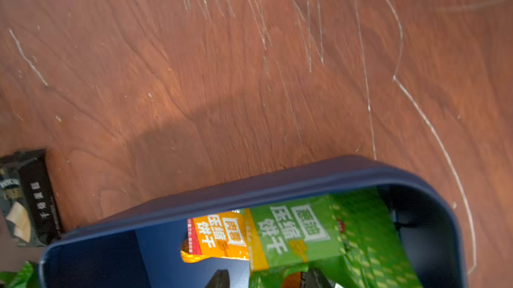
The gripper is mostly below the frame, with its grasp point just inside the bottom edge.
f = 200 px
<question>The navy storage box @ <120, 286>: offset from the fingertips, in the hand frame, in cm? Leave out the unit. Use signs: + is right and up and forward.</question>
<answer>[-10.4, -3.9, 2.4]</answer>
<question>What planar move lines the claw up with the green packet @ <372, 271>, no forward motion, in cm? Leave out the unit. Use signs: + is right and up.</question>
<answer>[4.2, 1.6]</answer>
